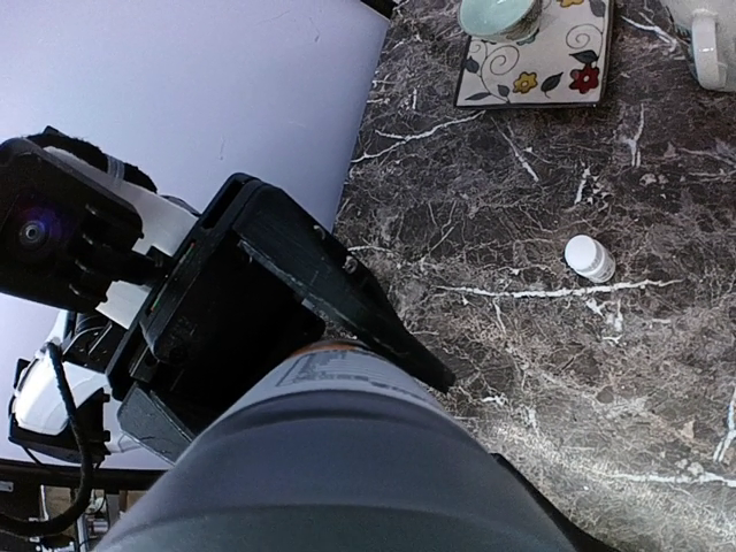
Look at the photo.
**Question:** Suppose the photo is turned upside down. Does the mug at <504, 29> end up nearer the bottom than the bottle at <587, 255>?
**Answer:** yes

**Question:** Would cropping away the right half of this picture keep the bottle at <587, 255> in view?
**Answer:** no

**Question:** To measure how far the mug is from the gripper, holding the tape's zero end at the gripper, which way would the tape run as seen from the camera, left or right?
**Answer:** right

